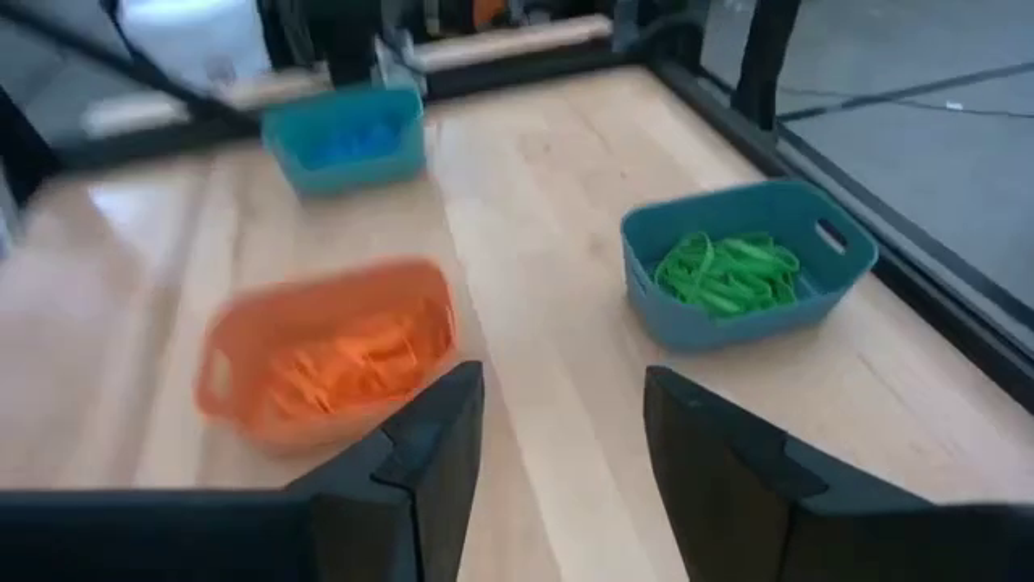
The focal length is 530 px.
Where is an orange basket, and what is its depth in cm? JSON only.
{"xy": [328, 348], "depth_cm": 35.7}
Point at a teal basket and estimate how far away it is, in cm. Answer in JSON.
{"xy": [781, 207], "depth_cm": 39.7}
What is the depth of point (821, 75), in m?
2.372
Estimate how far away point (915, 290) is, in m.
0.363
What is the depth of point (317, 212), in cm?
50.5
